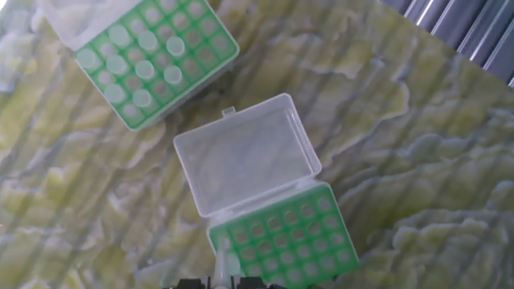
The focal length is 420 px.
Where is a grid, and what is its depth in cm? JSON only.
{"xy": [289, 239], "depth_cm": 39.8}
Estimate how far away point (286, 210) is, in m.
0.396
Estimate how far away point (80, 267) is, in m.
0.532
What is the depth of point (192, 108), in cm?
51.3
